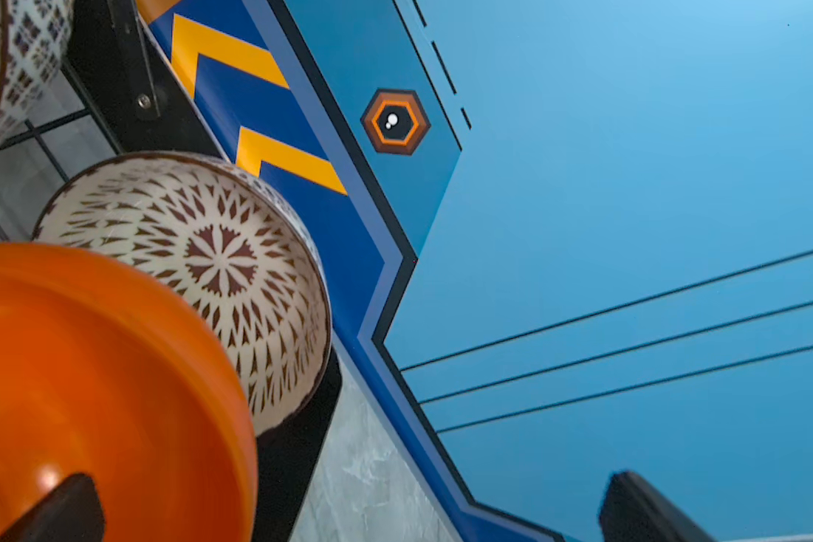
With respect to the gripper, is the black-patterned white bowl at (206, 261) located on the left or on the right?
Going by the photo, left.

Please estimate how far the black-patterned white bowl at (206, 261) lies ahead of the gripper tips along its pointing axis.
Roughly 13.3 cm ahead of the tips.

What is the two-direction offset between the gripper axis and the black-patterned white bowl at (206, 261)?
Move 7.3 cm to the left and 3.0 cm down.

